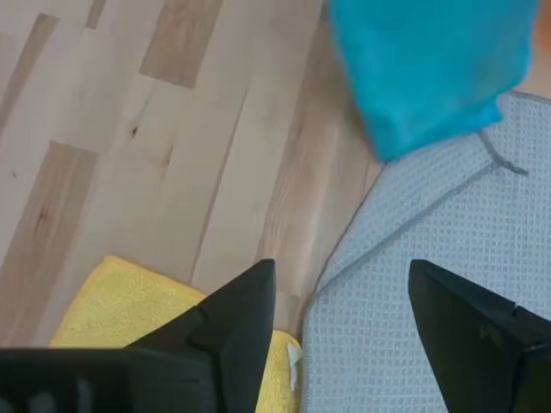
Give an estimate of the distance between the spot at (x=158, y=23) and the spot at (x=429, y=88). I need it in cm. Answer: 24.0 cm
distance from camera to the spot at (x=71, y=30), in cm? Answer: Maybe 32.0 cm.
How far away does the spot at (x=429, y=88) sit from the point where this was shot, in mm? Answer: It's 308 mm away.
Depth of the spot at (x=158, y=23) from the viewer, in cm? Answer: Roughly 33.0 cm.
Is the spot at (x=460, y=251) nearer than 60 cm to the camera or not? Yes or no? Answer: Yes.
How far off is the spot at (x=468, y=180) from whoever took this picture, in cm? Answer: It's about 33.5 cm away.
